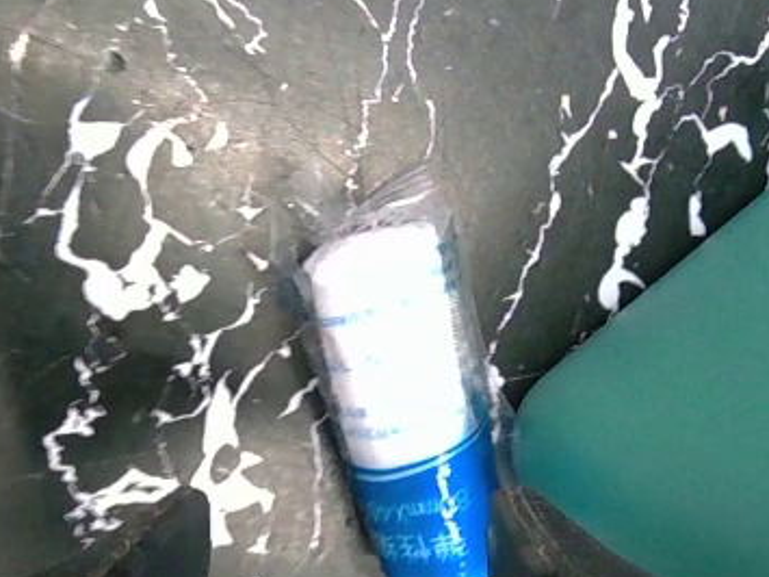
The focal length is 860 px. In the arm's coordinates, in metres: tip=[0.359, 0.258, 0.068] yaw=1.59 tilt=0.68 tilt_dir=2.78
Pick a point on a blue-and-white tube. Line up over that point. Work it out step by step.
Blue-and-white tube: pixel (403, 432)
Where the gripper would land: (287, 426)
Gap right in the picture ≈ 0.019 m
Gap up in the picture ≈ 0.005 m
Picture right, in the arm's axes = (cos(yaw), sin(yaw)) = (cos(1.59), sin(1.59)) = (-0.019, 1.000)
Picture up, in the arm's axes = (-sin(yaw), cos(yaw)) = (-1.000, -0.019)
Move = gap right × picture right + gap up × picture up = 0.019 × (-0.019, 1.000) + 0.005 × (-1.000, -0.019) = (-0.005, 0.019) m
Goal = tip + move = (0.359, 0.258) + (-0.005, 0.019) = (0.354, 0.277) m
Length of the move = √((-0.005)² + 0.019²) = 0.01965 m
Lined up before the move (within 0.02 m)? 0.01965 < 0.02, so yes
